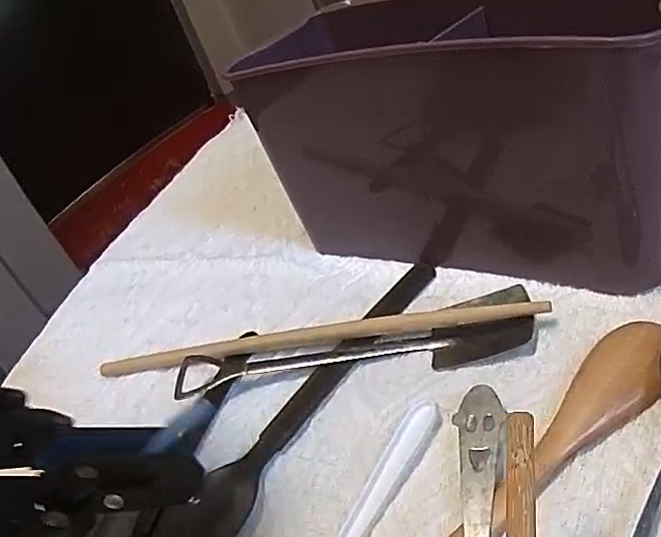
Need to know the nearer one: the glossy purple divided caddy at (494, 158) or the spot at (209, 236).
the glossy purple divided caddy at (494, 158)
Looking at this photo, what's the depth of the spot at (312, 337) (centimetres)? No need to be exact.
roughly 26 centimetres
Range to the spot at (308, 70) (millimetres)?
roughly 236 millimetres
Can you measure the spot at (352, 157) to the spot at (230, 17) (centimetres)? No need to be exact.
roughly 225 centimetres
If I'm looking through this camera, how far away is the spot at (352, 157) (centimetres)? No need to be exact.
roughly 26 centimetres
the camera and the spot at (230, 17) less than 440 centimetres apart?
yes
